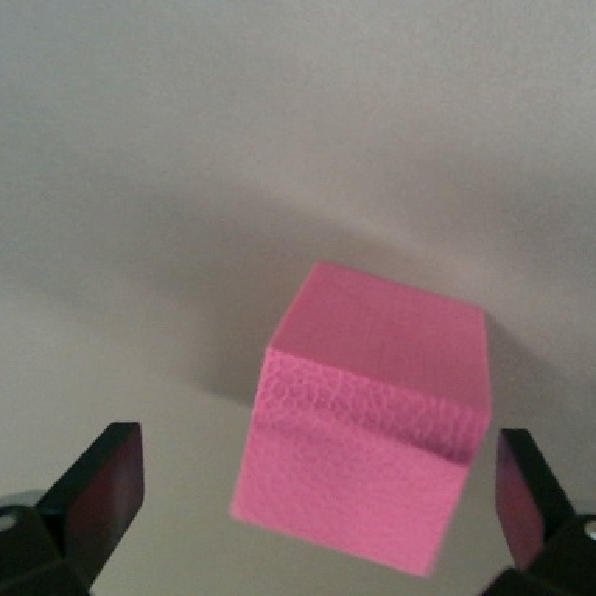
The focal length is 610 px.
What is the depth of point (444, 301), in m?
0.204
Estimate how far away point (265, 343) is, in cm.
22.3
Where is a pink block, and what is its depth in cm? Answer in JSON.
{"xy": [372, 413], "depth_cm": 15.8}
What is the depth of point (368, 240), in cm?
20.4
